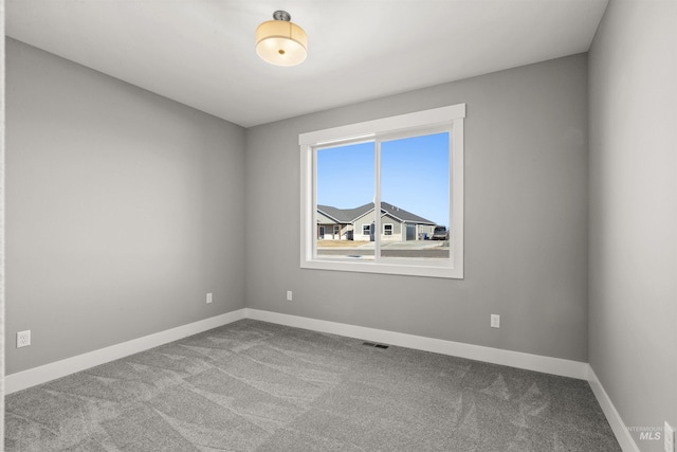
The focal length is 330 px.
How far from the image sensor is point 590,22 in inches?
90.0

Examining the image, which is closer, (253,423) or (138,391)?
(253,423)

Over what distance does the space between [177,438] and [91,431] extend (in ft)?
1.74

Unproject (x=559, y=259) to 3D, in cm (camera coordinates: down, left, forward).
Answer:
(28, -180, 273)

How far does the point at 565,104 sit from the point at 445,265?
1.69 metres

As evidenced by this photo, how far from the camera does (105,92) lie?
3018 mm

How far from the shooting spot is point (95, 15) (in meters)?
2.23

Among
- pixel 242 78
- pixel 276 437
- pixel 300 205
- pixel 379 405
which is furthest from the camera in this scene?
pixel 300 205

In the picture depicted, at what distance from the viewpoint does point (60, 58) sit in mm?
2721

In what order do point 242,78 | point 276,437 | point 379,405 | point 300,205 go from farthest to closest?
point 300,205 → point 242,78 → point 379,405 → point 276,437

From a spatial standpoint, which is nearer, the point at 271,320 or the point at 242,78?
the point at 242,78

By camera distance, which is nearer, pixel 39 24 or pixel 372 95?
pixel 39 24

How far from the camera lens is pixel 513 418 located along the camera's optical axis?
6.93ft

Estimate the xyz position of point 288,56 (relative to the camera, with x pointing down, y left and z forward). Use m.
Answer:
(-1.13, 0.34, 2.24)

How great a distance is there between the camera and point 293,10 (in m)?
2.16

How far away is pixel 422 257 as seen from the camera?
3498mm

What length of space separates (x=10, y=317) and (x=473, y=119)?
4.04m

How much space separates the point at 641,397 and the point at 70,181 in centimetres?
401

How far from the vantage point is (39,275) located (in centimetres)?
258

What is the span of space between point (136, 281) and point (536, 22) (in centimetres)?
397

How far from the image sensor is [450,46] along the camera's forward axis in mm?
2578

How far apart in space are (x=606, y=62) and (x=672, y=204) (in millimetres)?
1340

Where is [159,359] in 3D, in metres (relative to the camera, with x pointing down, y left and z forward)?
(1.21, 1.63, 3.05)
